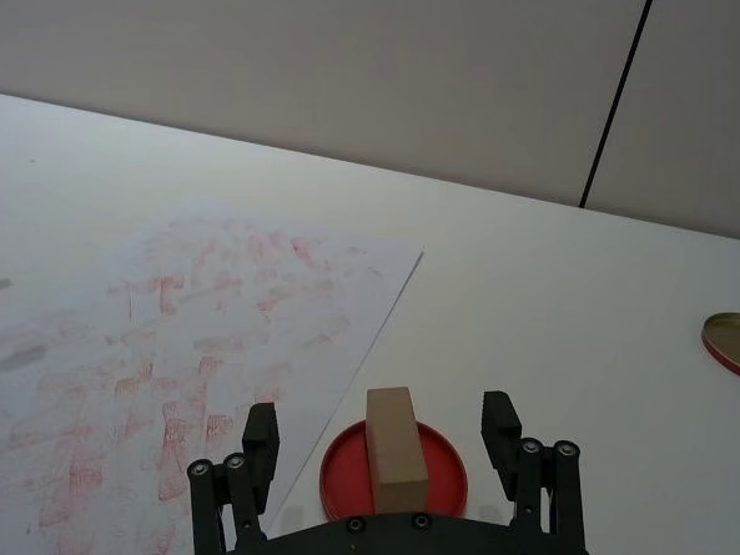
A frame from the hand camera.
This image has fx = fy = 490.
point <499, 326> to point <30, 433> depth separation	9.4 cm
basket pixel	not found
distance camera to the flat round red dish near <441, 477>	22.6 cm
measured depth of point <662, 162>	42.5 cm
